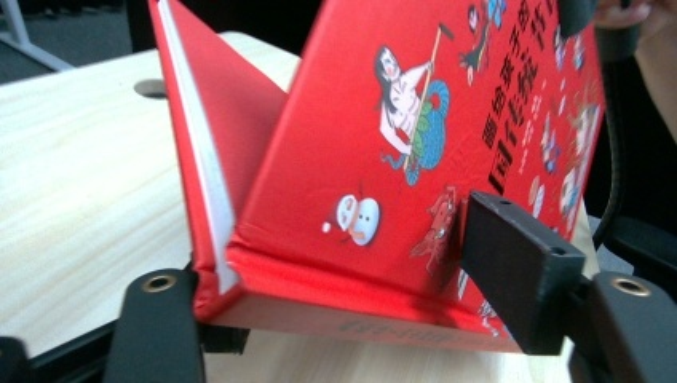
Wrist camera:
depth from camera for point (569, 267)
7.1 cm.
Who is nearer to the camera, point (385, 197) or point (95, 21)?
Point (385, 197).
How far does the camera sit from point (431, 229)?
9.5 cm.
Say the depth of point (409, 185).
8.7 cm.
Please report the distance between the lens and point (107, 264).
22.6 cm.
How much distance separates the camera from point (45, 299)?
20.0 cm.
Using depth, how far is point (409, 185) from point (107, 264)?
22.5 cm.
